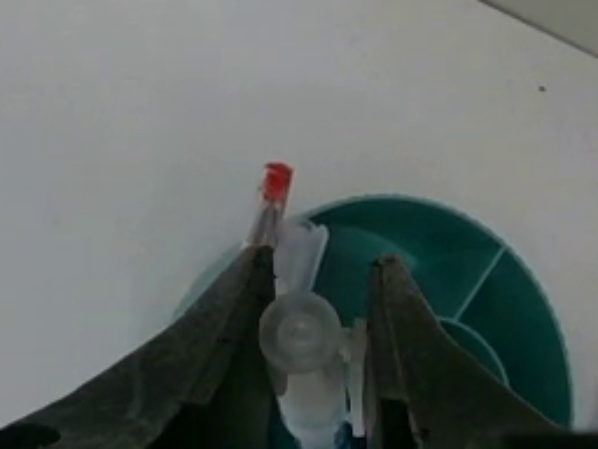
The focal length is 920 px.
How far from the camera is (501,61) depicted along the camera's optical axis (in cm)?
46.6

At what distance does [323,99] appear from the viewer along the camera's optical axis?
43.0 centimetres

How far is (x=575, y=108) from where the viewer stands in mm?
479

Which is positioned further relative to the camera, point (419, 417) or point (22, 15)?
point (22, 15)

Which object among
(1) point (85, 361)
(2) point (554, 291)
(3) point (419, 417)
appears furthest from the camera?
(2) point (554, 291)

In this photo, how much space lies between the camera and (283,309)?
4.57 inches

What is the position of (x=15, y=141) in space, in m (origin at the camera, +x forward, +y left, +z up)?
(0.381, 0.116, 0.034)

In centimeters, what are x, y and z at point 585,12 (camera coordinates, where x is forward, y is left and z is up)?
(44.1, -14.2, 10.5)

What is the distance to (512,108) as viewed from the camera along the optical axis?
1.526 ft

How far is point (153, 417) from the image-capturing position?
0.083m

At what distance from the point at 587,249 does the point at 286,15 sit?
0.197 m

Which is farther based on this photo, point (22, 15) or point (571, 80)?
point (571, 80)

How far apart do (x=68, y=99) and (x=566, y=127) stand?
25.3cm

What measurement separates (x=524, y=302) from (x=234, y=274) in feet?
0.806

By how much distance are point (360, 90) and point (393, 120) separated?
0.86 inches

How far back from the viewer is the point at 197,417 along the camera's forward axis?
0.084 metres

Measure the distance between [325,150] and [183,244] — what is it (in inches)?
3.15

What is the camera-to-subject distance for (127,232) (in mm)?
393

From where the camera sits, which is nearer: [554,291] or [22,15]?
[22,15]

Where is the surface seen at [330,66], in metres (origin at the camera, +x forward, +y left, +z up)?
(0.433, -0.015, 0.075)

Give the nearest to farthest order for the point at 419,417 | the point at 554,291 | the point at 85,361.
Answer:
1. the point at 419,417
2. the point at 85,361
3. the point at 554,291

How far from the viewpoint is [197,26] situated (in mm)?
413

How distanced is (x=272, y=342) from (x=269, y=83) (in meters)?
0.323
